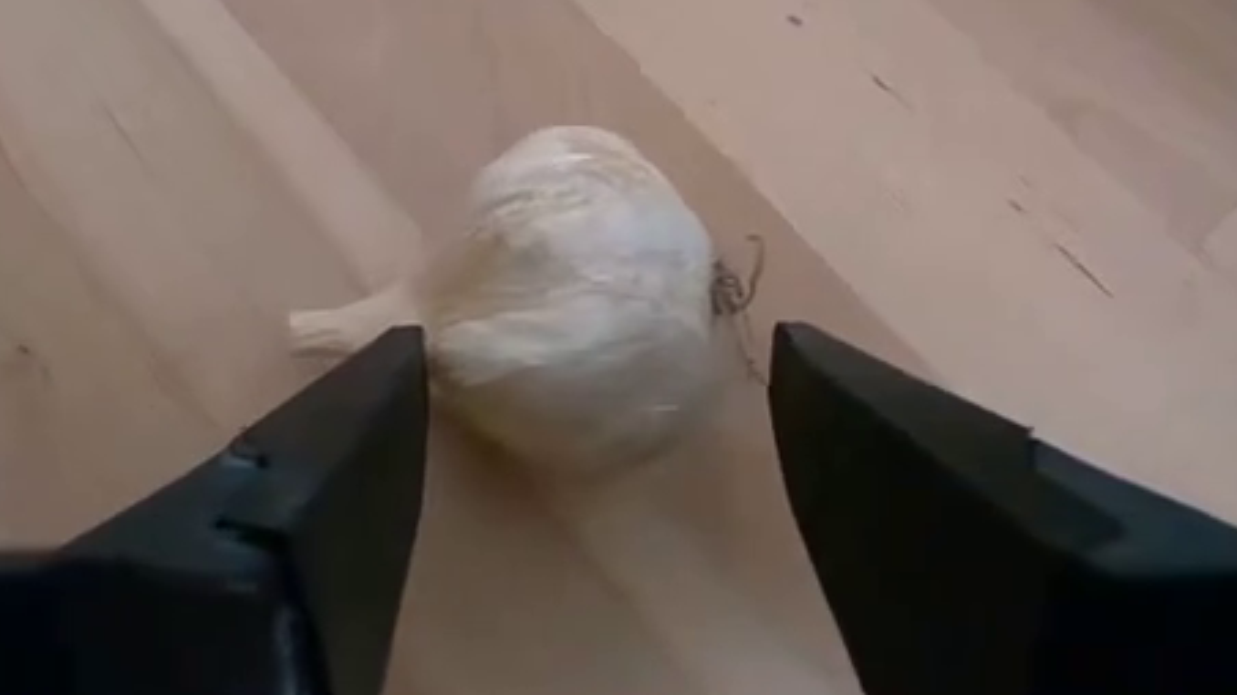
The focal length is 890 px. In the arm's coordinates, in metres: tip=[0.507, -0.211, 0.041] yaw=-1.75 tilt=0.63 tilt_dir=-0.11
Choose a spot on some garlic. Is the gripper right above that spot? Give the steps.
Garlic: at (578, 299)
Where the gripper would land: (591, 382)
Gap right in the image ≈ -0.001 m
Gap up in the image ≈ 0.011 m
Image right, in the arm's axes = (cos(yaw), sin(yaw)) = (cos(-1.75), sin(-1.75)) = (-0.178, -0.984)
Image up, in the arm's axes = (-sin(yaw), cos(yaw)) = (0.984, -0.178)
Move = gap right × image right + gap up × image up = -0.001 × (-0.178, -0.984) + 0.011 × (0.984, -0.178) = (0.011, -0.001) m
New position = tip + move = (0.507, -0.211) + (0.011, -0.001) = (0.518, -0.212) m
Length of the move = √(0.011² + (-0.001)²) = 0.011 m
Lined up (within 0.02 m)? 0.011 < 0.02, so yes
